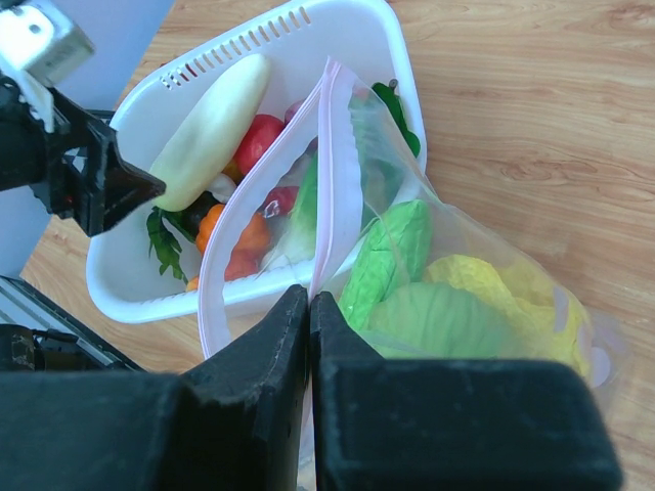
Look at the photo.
<question>What depth would a depth sensor at the camera report for the spot at [239, 179], in inches?</question>
<answer>20.9</answer>
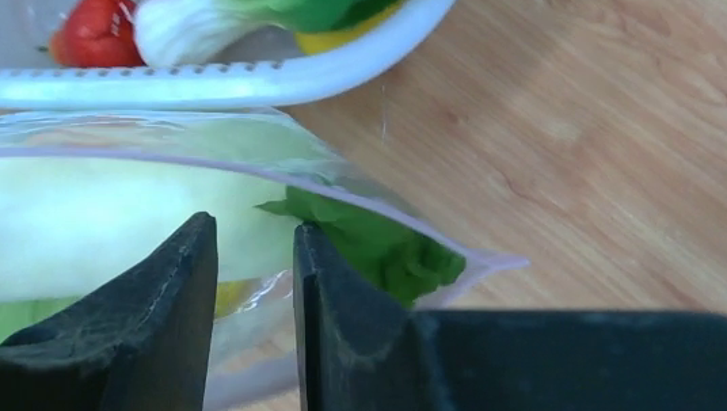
<question>What depth would a depth sensor at the camera report for the spot at [460, 76], in inches?</question>
<answer>14.9</answer>
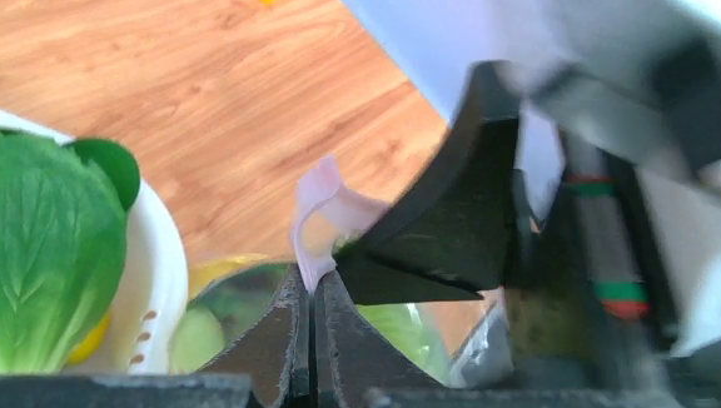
<question>What depth would a depth sensor at the camera report for the spot at [19, 90], in inches?</question>
<answer>17.3</answer>
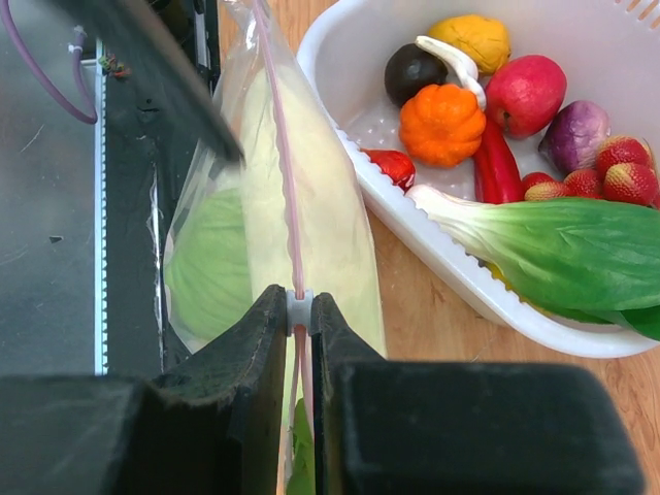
<question>What depth would a depth sensor at the camera report for the spot at [464, 125], in inches?</question>
<answer>16.2</answer>
